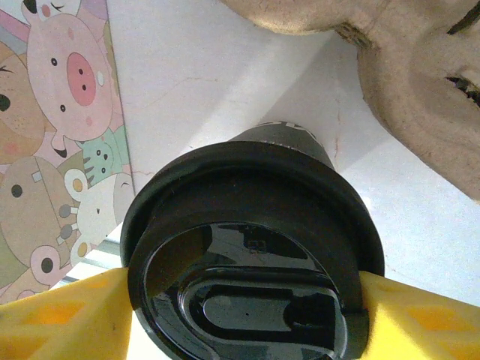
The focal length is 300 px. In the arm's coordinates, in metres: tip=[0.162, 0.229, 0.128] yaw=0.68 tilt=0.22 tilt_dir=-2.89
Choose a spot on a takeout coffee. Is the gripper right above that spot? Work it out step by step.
Takeout coffee: at (250, 256)
Where the gripper would land: (242, 285)
Gap right in the image ≈ 0.004 m
Gap up in the image ≈ 0.017 m
Image right, in the arm's axes = (cos(yaw), sin(yaw)) = (cos(0.68), sin(0.68)) = (0.778, 0.629)
Image up, in the arm's axes = (-sin(yaw), cos(yaw)) = (-0.629, 0.778)
Move = gap right × image right + gap up × image up = 0.004 × (0.778, 0.629) + 0.017 × (-0.629, 0.778) = (-0.008, 0.016) m
Goal = tip + move = (0.162, 0.229) + (-0.008, 0.016) = (0.154, 0.245) m
Length of the move = √((-0.008)² + 0.016²) = 0.018 m
Lined up (within 0.02 m)? 0.018 < 0.02, so yes
